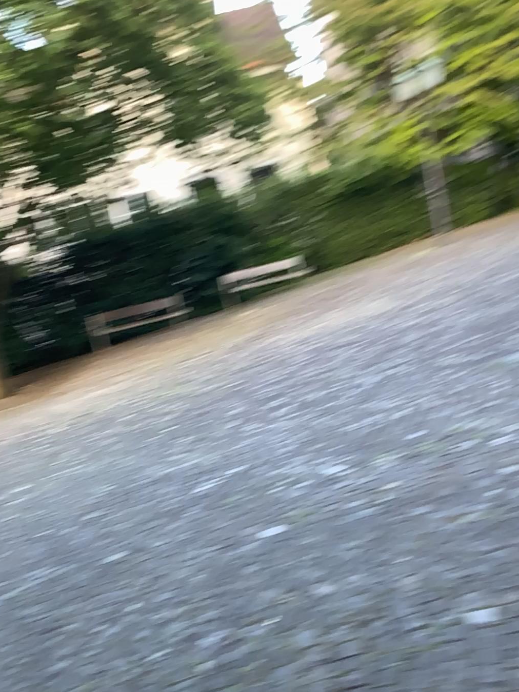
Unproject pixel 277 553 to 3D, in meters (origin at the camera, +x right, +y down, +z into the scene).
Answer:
(0.08, 0.91, 3.55)

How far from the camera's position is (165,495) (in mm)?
4935

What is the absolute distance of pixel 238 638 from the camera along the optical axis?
9.45 feet

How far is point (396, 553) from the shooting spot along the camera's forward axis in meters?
3.17

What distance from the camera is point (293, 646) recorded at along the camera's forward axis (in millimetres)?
2715

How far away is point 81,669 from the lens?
2.98 m

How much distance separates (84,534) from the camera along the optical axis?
465 cm

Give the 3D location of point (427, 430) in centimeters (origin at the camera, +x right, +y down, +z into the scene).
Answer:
(95, 48, 461)

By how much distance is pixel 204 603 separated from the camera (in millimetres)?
3254

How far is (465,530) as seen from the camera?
3.18 m

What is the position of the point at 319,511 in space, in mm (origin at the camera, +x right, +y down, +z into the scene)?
(290, 797, 3898)

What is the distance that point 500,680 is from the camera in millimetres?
2176
